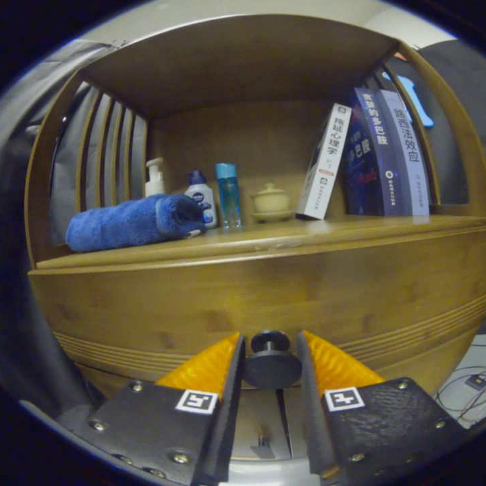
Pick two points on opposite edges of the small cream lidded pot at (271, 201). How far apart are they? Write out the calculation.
Real span ≈ 6.9 cm
Edges: (253, 204), (290, 200)
Span in pixels = √((290 - 253)² + (204 - 200)²) = 37 px
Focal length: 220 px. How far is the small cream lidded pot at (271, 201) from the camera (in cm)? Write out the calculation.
Depth = focal length × real span / span in pixels = 220 × 6.9 / 37 = 41.0 cm
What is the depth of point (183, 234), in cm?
23.4
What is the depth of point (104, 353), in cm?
14.6
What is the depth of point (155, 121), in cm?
42.4
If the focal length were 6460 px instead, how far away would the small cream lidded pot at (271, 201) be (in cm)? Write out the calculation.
Depth = focal length × real span / span in pixels = 6460 × 6.9 / 37 = 1204.7 cm
